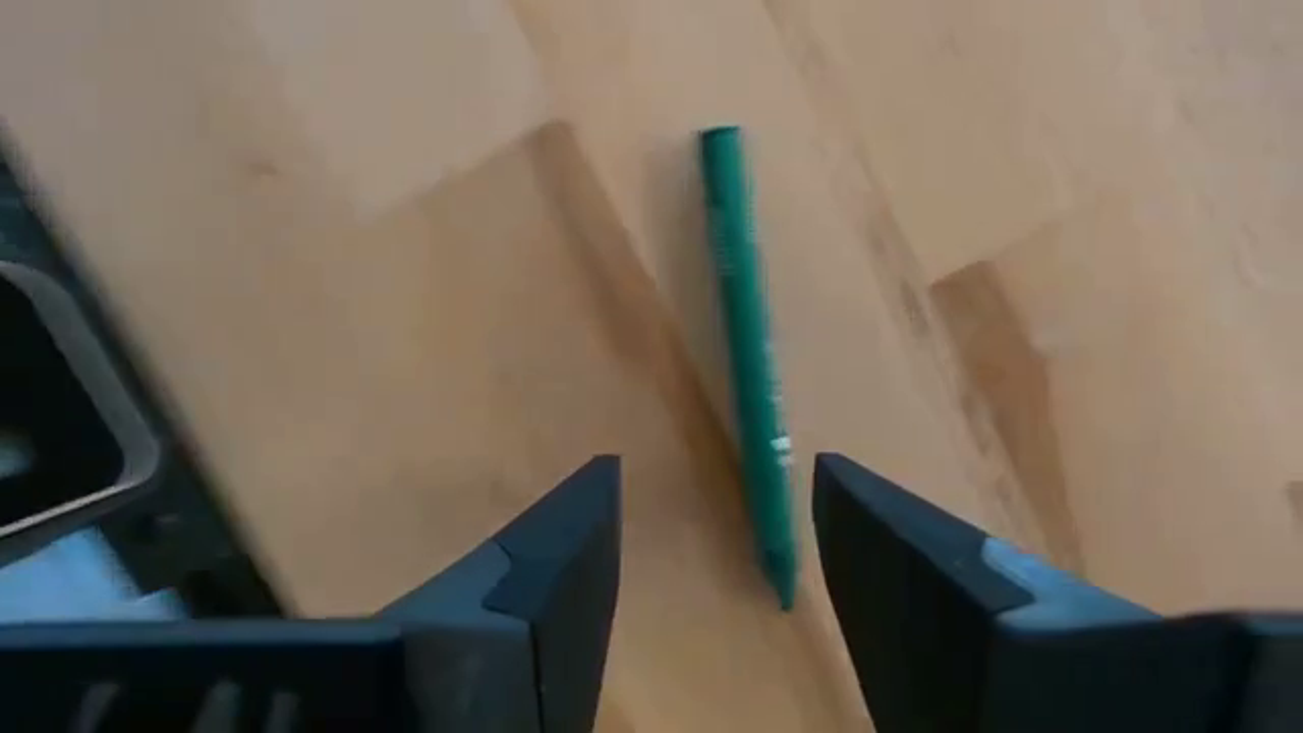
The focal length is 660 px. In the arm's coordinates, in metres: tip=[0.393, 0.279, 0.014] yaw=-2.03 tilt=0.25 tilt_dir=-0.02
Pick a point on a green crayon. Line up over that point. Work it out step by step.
Green crayon: at (744, 357)
Spot straight below the gripper: (728, 458)
Error right in the picture ≈ 0.002 m
Error up in the picture ≈ 0.019 m
Picture right, in the arm's axes = (cos(yaw), sin(yaw)) = (cos(-2.03), sin(-2.03)) = (-0.443, -0.896)
Picture up, in the arm's axes = (-sin(yaw), cos(yaw)) = (0.896, -0.443)
Move = error right * picture right + error up * picture up = 0.002 * (-0.443, -0.896) + 0.019 * (0.896, -0.443) = (0.016, -0.010) m
Goal = tip + move = (0.393, 0.279) + (0.016, -0.010) = (0.409, 0.269) m
Distance to move = sqrt(0.016^2 + (-0.010)^2) = 0.019 m
Already lined up (within 0.02 m)? 0.019 < 0.02, so yes
